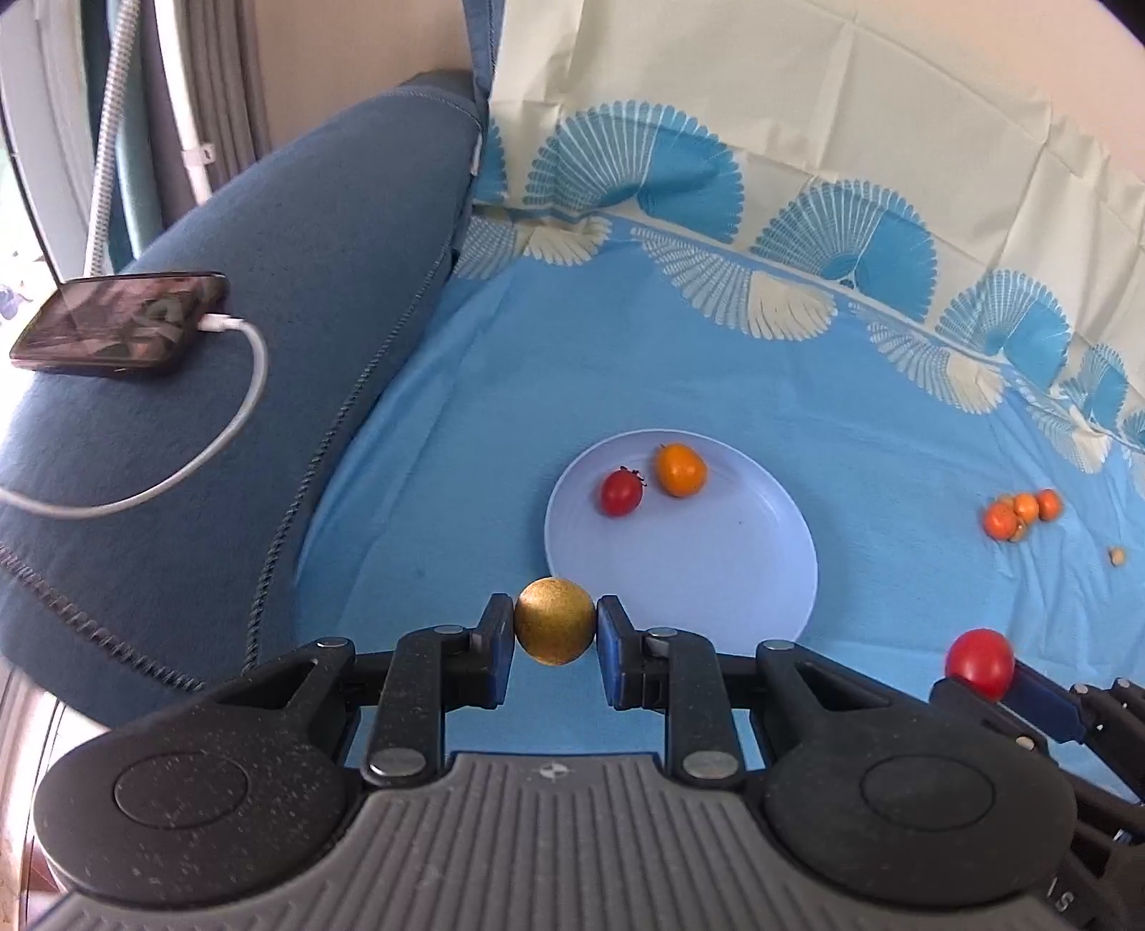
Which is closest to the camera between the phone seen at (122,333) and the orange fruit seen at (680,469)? the phone
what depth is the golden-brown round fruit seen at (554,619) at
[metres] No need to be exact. 0.13 metres
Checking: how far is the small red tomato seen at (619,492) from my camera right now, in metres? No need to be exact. 0.37 metres
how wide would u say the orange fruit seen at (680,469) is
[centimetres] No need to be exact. 4 centimetres
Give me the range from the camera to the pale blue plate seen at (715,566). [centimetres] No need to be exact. 37 centimetres
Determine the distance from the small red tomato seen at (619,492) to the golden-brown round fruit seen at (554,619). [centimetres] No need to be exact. 24 centimetres
